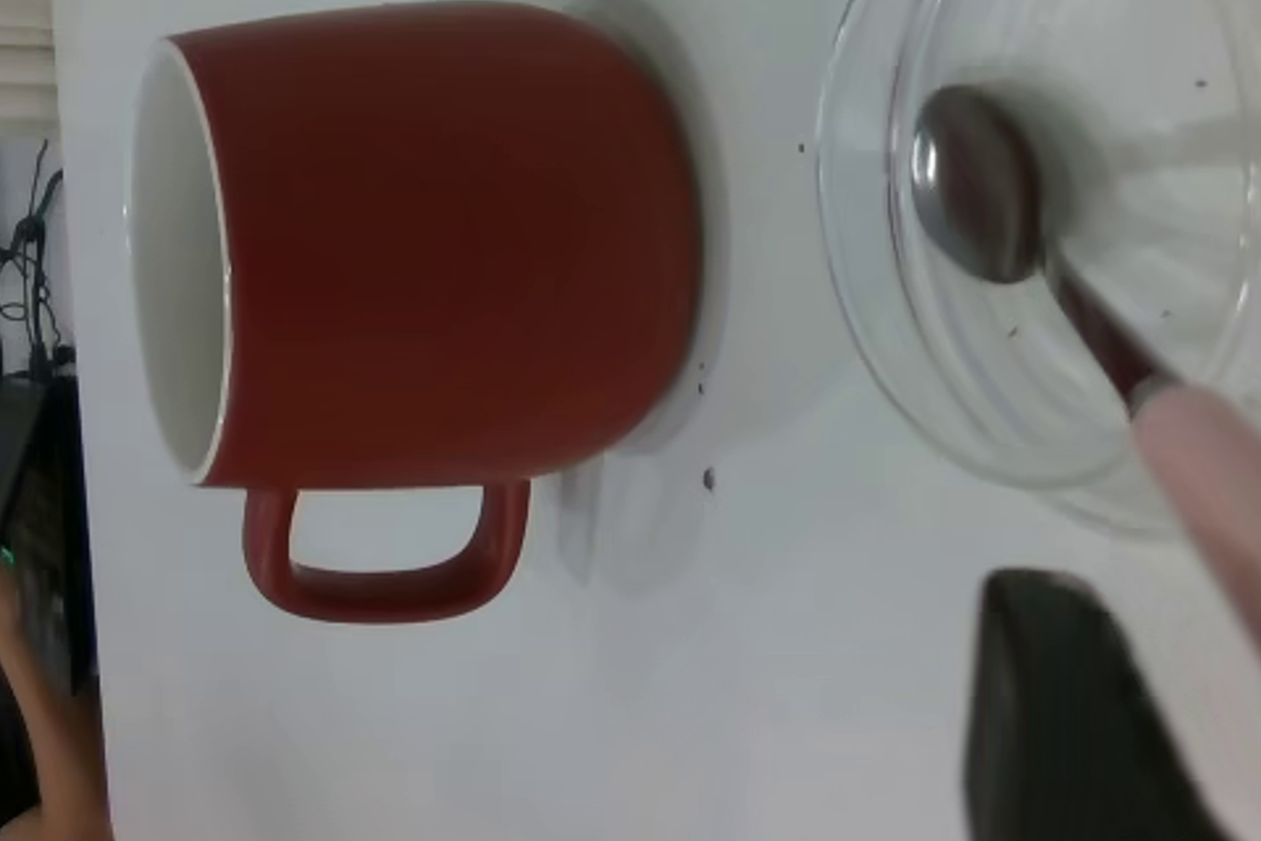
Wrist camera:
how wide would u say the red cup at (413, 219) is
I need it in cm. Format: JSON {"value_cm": 11.0}
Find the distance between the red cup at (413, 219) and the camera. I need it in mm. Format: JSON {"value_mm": 263}
